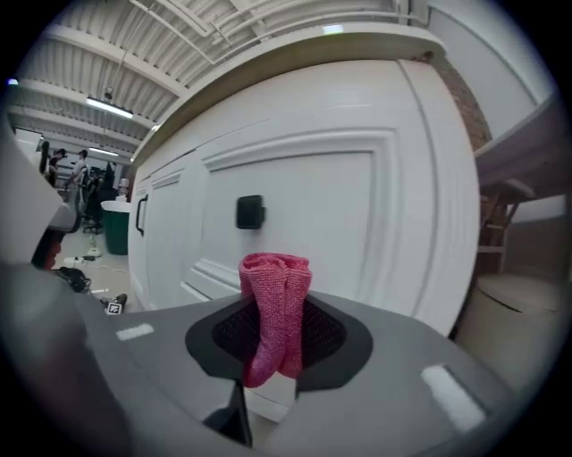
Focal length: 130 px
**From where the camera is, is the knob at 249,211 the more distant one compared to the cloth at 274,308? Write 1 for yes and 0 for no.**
1

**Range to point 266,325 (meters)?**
Maybe 0.080 m.

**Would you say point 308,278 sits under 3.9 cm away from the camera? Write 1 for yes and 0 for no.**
0

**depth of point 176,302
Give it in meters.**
Roughly 0.210 m from the viewpoint.

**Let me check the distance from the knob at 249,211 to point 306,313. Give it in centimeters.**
Roughly 9.5 cm.

